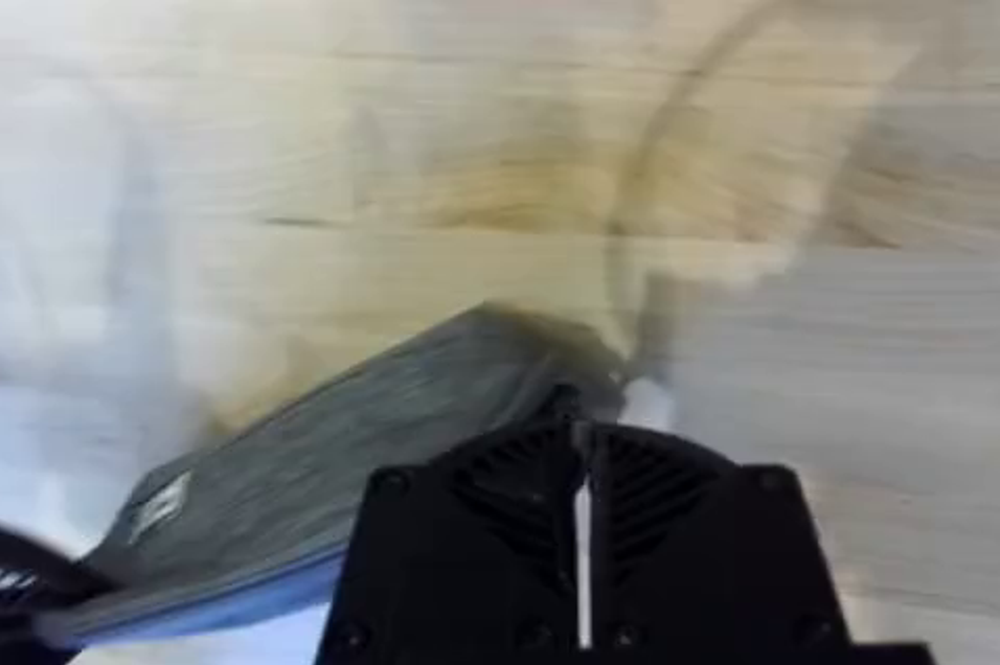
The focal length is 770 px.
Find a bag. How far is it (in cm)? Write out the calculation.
Location: (319, 482)
Edges: (46, 635), (606, 346)
Span in pixels = √((606 − 46)² + (635 − 346)²) = 630 px
Physical span ≈ 23.8 cm
Distance from the camera = focal length × physical span / span in pixels = 770 × 23.8 / 630 = 29.1 cm
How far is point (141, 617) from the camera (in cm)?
27.8
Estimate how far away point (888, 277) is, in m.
0.267
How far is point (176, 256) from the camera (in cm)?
34.5
